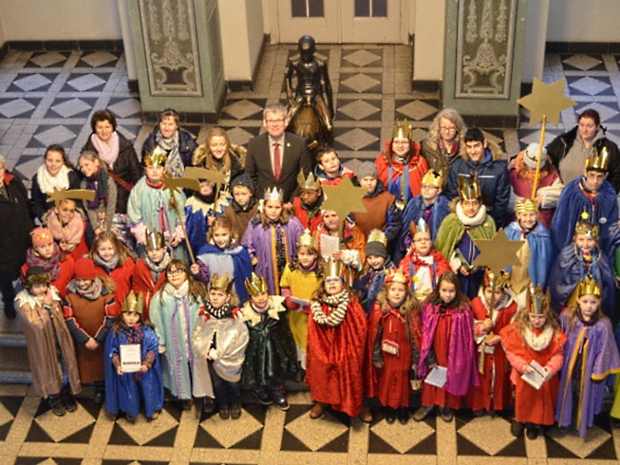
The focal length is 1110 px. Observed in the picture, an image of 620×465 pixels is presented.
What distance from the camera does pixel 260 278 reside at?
803 cm

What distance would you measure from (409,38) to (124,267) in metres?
7.29

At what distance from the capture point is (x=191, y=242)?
899 centimetres

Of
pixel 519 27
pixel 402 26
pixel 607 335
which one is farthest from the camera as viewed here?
pixel 402 26

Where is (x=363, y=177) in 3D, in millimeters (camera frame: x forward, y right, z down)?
(8635, 415, -426)

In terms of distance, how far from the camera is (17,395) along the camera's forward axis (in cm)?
911

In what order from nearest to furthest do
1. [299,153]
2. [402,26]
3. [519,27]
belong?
1. [299,153]
2. [519,27]
3. [402,26]

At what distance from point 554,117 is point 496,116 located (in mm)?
3679

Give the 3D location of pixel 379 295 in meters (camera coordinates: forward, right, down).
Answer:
(7.98, 0.50, 0.46)

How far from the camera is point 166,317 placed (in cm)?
826

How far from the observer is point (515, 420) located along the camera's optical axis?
8453mm

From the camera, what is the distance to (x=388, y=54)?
47.7 ft

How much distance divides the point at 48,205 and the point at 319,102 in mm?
2719

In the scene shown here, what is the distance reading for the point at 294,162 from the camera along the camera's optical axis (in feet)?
30.6

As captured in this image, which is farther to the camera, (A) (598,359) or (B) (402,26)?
(B) (402,26)

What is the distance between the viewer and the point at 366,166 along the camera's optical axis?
8689mm

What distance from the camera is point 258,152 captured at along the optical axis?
927 cm

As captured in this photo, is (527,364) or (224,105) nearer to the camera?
(527,364)

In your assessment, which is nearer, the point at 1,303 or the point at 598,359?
the point at 598,359

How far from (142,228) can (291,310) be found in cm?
148

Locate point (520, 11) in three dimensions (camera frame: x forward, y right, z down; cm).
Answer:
(1165, 223, -233)

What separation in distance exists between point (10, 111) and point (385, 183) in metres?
6.02

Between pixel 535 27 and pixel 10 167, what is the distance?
19.8ft
